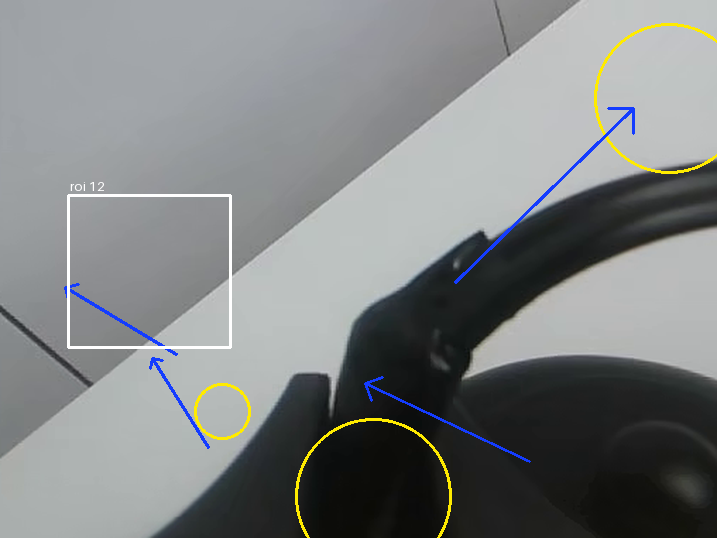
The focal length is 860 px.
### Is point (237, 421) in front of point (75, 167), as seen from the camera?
yes

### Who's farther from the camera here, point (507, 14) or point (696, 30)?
point (507, 14)

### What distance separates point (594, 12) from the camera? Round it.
about 49 centimeters

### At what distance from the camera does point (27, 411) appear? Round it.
about 54 centimeters

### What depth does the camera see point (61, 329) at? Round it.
about 53 centimeters

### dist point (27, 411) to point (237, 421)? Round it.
about 22 centimeters

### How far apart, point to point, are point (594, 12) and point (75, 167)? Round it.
about 31 centimeters

